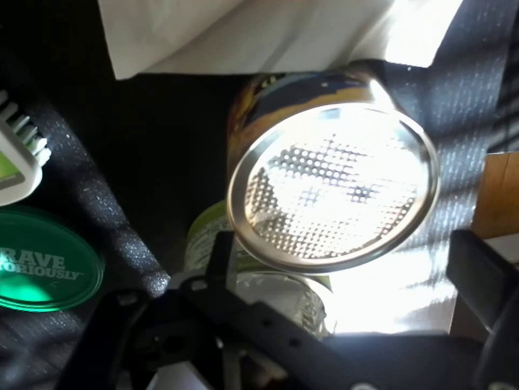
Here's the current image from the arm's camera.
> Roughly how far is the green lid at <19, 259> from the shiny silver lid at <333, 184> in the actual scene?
20.1 cm.
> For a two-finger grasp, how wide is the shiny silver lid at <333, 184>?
8.3 cm.
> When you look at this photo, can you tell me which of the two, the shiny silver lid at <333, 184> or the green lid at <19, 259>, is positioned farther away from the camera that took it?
The green lid.
